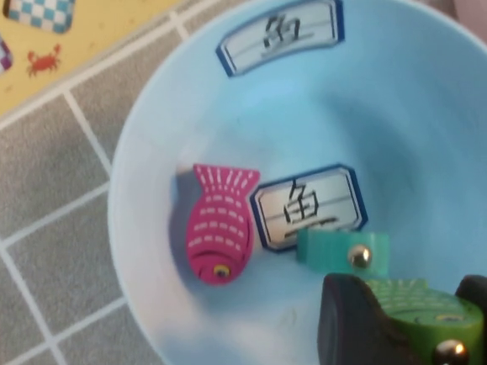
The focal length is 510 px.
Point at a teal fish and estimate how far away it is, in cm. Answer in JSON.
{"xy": [343, 251], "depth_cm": 15.8}
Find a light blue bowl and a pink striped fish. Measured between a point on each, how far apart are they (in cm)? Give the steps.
Light blue bowl: pixel (143, 278), depth ≈ 14.6 cm
Pink striped fish: pixel (219, 225), depth ≈ 16.8 cm
Gap across the image ≈ 2.6 cm
Depth gap = 16.8 - 14.6 = 2.2 cm
Distance = sqrt(gap across the image^2 + depth gap^2) = sqrt(2.6^2 + 2.2^2) = 3.4 cm
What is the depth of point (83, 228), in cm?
18.5
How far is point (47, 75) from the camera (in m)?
0.186
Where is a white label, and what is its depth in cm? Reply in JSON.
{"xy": [309, 208], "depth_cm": 17.9}
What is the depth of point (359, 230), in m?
0.178
